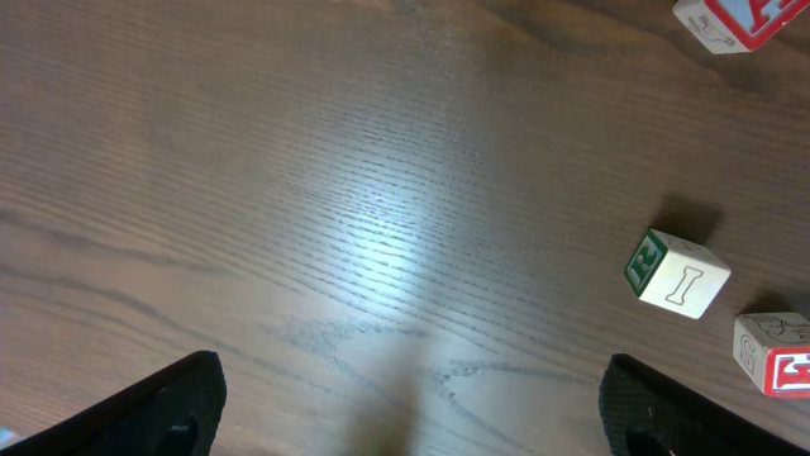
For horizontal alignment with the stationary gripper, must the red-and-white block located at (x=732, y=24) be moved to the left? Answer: Yes.
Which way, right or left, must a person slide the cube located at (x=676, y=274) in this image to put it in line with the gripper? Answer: Left.
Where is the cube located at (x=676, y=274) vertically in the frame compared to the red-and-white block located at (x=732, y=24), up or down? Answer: Down.
